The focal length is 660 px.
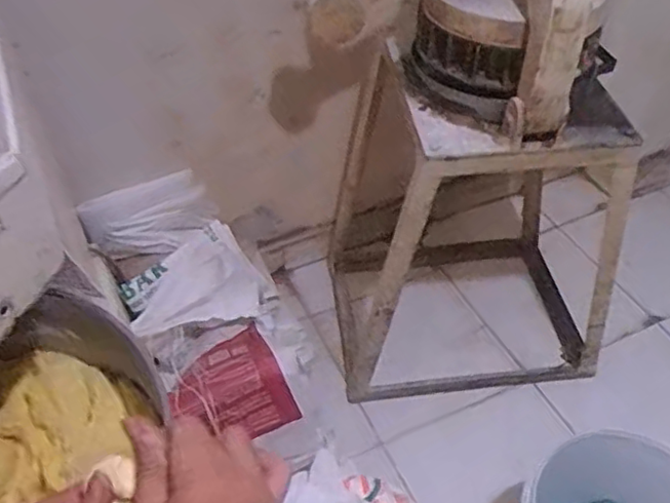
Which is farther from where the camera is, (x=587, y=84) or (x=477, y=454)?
(x=477, y=454)

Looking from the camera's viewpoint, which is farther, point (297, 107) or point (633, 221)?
point (633, 221)

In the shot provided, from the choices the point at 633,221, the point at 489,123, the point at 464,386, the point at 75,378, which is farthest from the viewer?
the point at 633,221

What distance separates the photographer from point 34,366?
2.568 ft

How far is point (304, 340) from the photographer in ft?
4.946

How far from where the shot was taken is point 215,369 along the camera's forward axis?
4.014 ft

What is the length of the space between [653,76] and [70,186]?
1505 mm

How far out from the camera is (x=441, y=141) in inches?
44.07

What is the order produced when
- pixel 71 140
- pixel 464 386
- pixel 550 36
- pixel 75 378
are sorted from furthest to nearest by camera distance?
pixel 464 386, pixel 71 140, pixel 550 36, pixel 75 378

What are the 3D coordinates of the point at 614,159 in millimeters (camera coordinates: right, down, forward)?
(464, -153, 1091)

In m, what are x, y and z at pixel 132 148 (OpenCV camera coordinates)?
(-0.421, -0.215, 1.364)

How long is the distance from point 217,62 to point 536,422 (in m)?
1.047

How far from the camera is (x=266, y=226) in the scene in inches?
68.64

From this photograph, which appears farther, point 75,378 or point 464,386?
point 464,386

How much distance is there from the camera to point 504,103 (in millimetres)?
1063

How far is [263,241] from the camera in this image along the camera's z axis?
1.771 metres

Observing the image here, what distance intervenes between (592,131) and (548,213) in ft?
3.172

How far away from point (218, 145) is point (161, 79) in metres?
0.286

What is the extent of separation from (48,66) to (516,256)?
50.64 inches

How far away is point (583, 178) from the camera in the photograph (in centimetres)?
220.3

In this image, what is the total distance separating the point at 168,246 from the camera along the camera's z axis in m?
1.431

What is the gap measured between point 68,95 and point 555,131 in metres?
0.836

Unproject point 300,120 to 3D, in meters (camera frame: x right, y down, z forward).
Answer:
(-0.084, -0.316, 1.583)
